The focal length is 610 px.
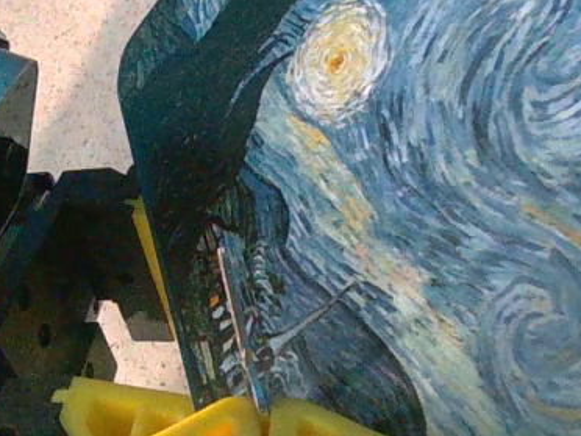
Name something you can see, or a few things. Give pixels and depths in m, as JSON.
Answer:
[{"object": "key", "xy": [244, 349], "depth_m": 0.111}]

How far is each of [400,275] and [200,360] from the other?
1.92 inches

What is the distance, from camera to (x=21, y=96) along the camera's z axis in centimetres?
12.3

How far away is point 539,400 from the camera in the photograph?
0.254 ft

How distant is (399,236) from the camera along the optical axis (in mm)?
96

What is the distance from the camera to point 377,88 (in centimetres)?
10.2

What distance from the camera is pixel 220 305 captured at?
121mm

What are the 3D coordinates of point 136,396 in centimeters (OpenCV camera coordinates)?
(-3.4, 3.9, 13.3)

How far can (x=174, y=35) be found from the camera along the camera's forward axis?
14.8 centimetres

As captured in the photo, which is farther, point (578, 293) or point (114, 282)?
point (114, 282)

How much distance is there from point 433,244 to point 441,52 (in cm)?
3.0

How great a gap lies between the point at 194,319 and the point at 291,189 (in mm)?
35

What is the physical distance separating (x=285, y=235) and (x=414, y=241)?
27 mm

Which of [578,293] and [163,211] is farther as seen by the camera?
[163,211]

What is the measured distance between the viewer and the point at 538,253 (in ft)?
0.265

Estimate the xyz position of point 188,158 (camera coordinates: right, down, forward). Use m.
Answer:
(-0.023, -0.013, 0.136)

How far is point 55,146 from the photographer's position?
0.357 m

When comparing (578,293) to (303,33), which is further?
(303,33)
